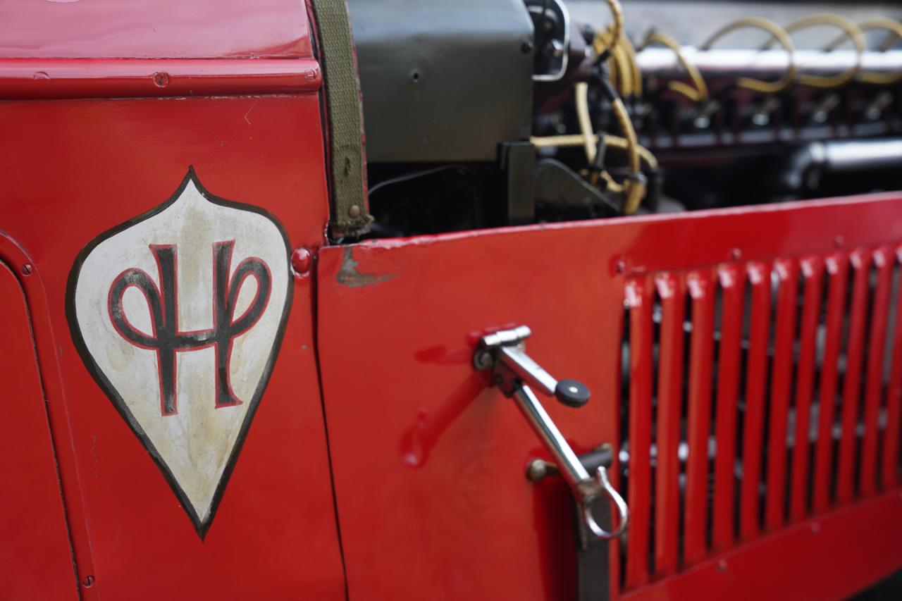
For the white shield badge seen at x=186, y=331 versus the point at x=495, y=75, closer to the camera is the white shield badge seen at x=186, y=331.
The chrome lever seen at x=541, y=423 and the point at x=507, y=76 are 27.9 cm apart.
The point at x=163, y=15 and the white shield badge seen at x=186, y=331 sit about 21.2 cm from each other.
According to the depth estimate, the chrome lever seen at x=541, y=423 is 67.0 cm from the camera.
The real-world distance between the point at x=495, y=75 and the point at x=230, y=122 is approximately 22.6 cm.
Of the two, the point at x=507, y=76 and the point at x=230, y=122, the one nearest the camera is the point at x=230, y=122.
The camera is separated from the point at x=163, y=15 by 59.6 cm.
